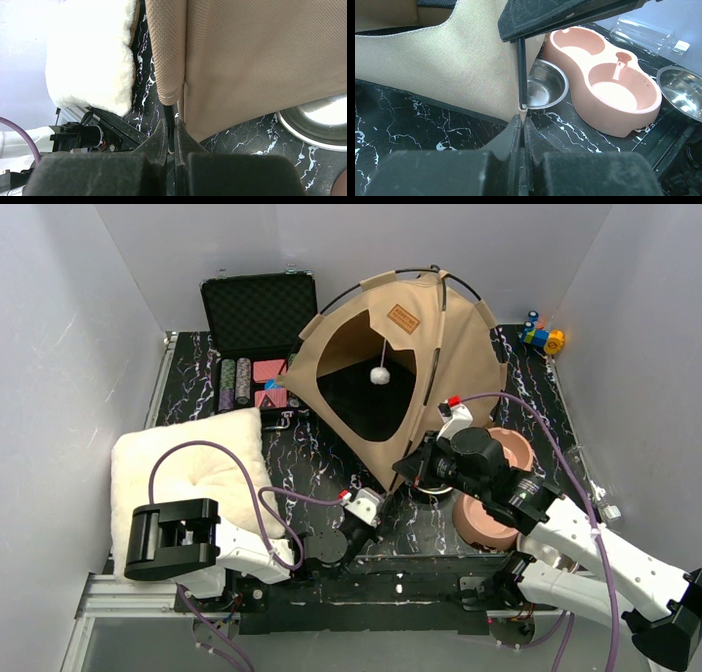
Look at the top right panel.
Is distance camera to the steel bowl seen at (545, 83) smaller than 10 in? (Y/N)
N
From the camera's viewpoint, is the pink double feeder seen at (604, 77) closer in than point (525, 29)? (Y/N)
N
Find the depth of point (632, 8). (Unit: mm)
about 94 mm
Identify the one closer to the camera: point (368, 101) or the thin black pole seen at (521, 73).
the thin black pole seen at (521, 73)
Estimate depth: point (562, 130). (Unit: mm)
about 312 mm
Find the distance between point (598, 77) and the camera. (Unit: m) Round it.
about 0.39 m
